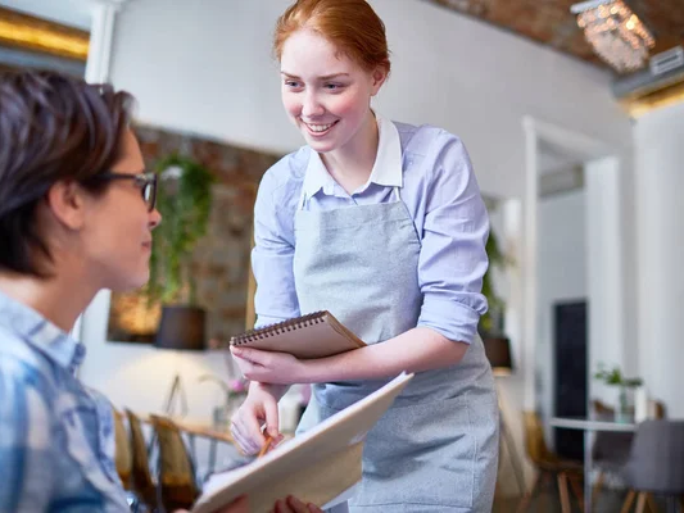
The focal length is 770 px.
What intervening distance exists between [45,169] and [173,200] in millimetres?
4138

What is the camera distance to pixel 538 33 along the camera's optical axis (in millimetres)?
6779

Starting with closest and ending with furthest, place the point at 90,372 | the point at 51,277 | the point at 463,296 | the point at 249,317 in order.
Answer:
the point at 51,277 < the point at 463,296 < the point at 90,372 < the point at 249,317

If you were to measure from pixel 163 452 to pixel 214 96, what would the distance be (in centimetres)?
245

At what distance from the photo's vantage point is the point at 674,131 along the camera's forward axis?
7.56 meters

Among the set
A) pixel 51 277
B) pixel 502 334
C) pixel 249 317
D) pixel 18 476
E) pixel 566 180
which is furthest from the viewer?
pixel 566 180

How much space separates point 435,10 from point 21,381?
19.2 ft

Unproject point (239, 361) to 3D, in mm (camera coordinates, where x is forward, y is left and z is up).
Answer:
(1188, 159, -162)

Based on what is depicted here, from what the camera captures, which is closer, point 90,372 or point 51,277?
point 51,277

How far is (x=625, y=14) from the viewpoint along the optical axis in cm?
531

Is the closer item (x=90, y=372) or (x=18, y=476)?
(x=18, y=476)

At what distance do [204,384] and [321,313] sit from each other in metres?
4.00

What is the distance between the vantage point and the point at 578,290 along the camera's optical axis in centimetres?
949

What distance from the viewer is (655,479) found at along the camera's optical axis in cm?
440

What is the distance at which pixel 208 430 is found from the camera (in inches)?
156

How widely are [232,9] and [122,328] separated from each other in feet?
7.38

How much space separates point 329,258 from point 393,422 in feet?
0.93

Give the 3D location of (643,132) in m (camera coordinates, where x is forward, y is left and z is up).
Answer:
(7.82, -3.10, 1.27)

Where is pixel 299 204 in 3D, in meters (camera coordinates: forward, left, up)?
(1.32, 0.07, 0.09)

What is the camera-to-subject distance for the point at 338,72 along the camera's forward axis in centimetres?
117

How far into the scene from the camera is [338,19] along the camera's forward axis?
3.82 feet

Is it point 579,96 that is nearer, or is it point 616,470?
point 616,470

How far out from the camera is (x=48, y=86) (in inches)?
31.5
